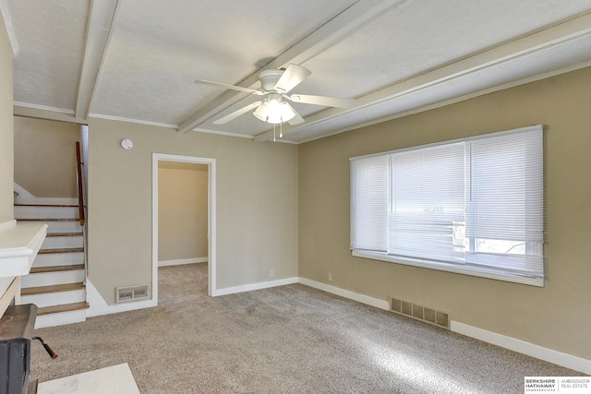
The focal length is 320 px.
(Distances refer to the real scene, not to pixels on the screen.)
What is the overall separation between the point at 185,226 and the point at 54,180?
2.85m

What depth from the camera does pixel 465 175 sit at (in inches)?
130

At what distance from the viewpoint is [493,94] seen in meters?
3.14

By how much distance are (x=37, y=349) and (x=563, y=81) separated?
5.25 m

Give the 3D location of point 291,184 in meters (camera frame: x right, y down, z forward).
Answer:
(-0.07, -0.23, 5.66)

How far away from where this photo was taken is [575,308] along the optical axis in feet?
8.61

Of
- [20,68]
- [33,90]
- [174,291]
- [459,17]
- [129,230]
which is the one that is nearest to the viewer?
[459,17]

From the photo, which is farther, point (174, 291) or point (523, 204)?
point (174, 291)

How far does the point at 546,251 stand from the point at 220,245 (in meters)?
3.96

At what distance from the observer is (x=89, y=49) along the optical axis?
88.7 inches

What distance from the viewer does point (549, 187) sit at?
9.08ft

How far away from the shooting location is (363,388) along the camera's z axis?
240 cm

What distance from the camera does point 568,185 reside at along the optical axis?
8.77 ft

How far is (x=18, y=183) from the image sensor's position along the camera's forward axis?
5.11 m

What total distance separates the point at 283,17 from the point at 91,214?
11.3 ft

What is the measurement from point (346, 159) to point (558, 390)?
11.0ft

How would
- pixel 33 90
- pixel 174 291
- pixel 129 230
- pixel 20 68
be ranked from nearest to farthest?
pixel 20 68 → pixel 33 90 → pixel 129 230 → pixel 174 291

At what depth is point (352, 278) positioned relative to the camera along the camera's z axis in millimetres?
4652

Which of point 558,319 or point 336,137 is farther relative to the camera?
point 336,137

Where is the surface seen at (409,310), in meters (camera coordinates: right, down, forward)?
(1.37, 1.36, 3.84)

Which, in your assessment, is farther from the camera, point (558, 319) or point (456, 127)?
point (456, 127)

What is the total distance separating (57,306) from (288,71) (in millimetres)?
3771

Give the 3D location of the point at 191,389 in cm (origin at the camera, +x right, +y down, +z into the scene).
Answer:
(-77, 144, 239)
